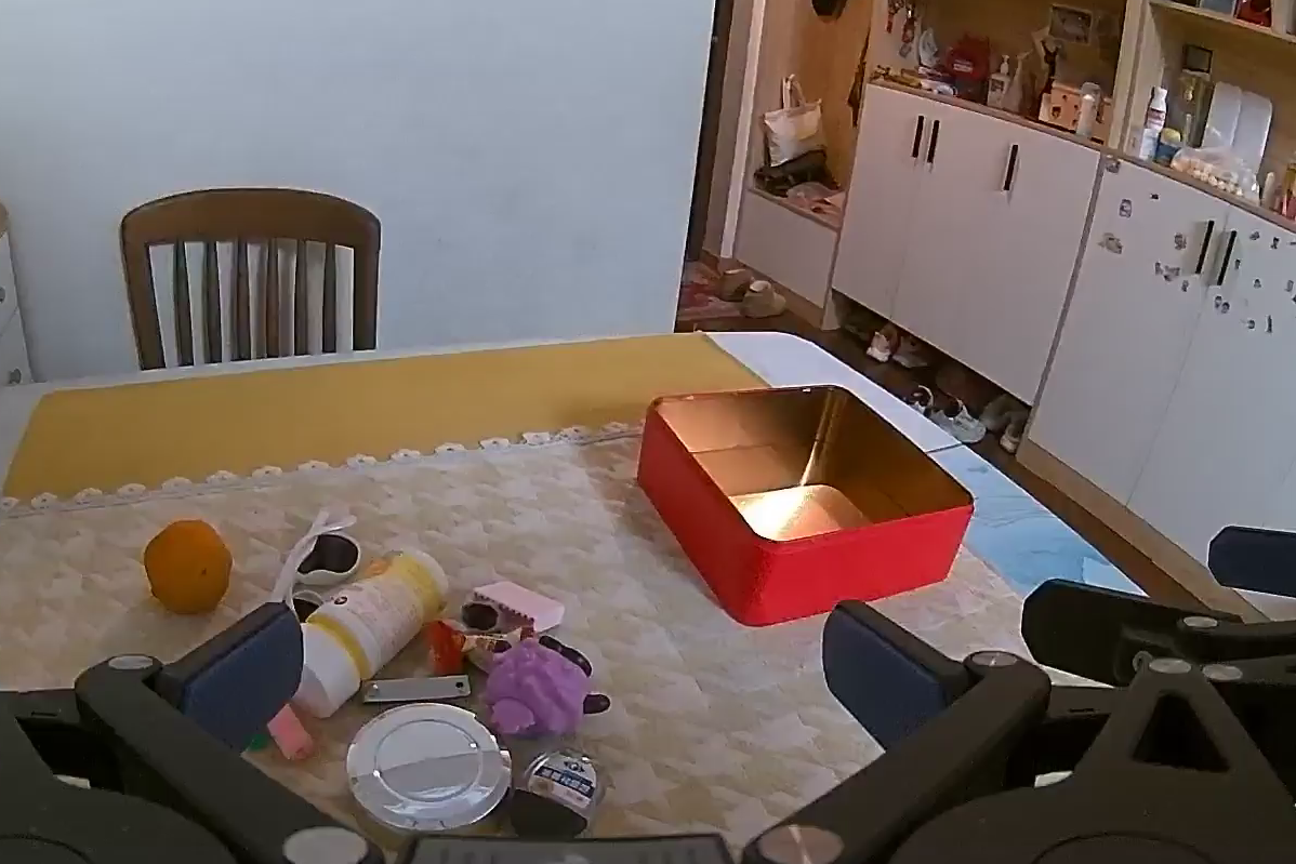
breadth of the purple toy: 4.8 centimetres
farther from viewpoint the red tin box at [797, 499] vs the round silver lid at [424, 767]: The red tin box
